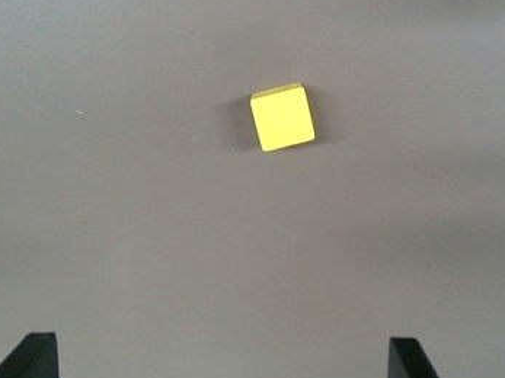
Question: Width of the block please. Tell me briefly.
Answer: Something like 4.9 centimeters.

